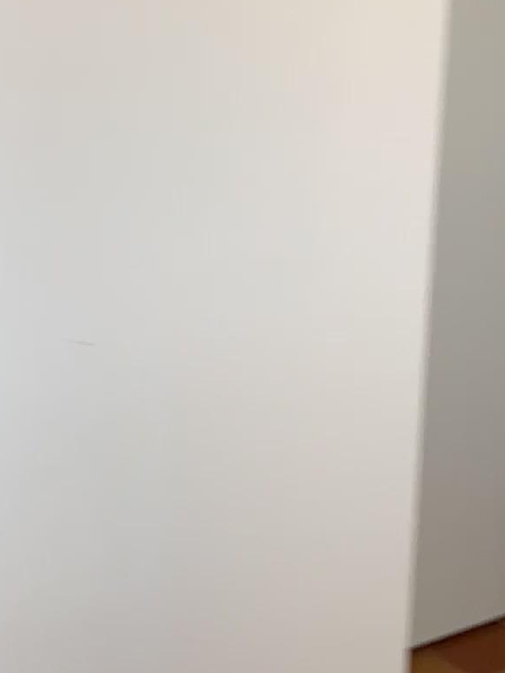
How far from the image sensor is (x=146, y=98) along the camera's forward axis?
2.00m

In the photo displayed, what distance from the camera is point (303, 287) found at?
2272mm

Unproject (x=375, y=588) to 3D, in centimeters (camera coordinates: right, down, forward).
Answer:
(22, 45, 255)

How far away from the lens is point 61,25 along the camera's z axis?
6.19ft

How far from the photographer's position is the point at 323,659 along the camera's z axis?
2.51m

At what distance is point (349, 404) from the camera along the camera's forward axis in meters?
2.39

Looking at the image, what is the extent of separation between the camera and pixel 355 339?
7.76 feet

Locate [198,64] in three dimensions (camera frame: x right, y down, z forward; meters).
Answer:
(-0.08, -0.40, 2.04)

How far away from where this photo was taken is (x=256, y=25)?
2085 millimetres

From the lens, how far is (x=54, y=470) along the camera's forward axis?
6.78ft

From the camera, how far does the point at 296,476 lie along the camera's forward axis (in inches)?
93.1
